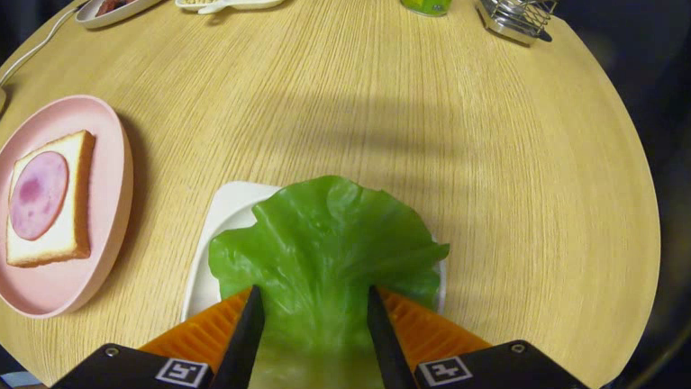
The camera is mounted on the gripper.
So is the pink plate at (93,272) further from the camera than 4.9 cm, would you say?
Yes
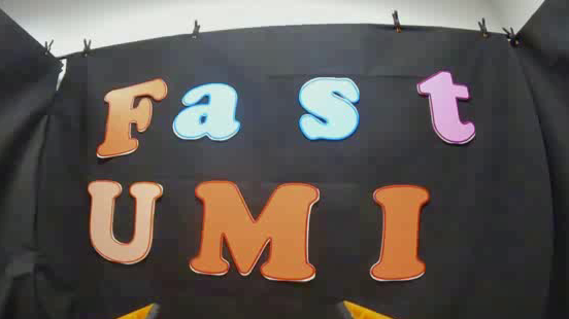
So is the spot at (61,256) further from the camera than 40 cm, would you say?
Yes
